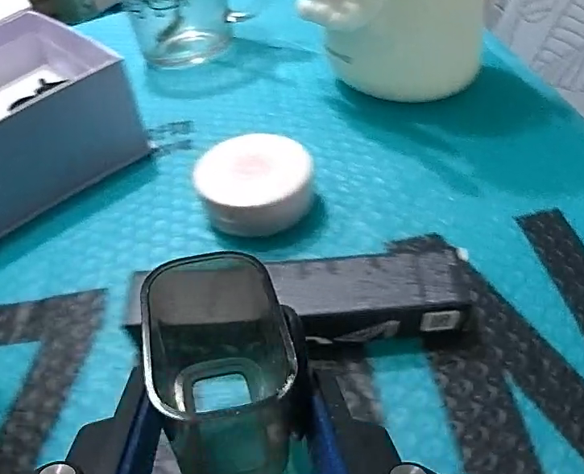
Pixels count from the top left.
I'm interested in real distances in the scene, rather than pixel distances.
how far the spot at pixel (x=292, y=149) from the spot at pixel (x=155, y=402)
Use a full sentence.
distance from the spot at pixel (x=292, y=149) to the spot at pixel (x=155, y=402) is roughly 14 centimetres
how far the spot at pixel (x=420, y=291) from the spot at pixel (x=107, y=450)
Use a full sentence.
distance from the spot at pixel (x=420, y=291) to the spot at pixel (x=107, y=450) is roughly 11 centimetres
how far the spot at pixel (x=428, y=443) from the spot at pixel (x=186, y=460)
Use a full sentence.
distance from the spot at pixel (x=428, y=443) to the spot at pixel (x=186, y=460) is roughly 8 centimetres
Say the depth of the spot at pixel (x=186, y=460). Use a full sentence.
Along the camera's viewing axis, the spot at pixel (x=186, y=460) is 10 centimetres out.
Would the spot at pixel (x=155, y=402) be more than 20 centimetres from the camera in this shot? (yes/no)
No
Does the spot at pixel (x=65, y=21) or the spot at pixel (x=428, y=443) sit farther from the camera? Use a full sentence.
Of the spot at pixel (x=65, y=21) and the spot at pixel (x=428, y=443), the one farther from the camera is the spot at pixel (x=65, y=21).
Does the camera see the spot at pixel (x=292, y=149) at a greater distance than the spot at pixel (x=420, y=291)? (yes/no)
Yes
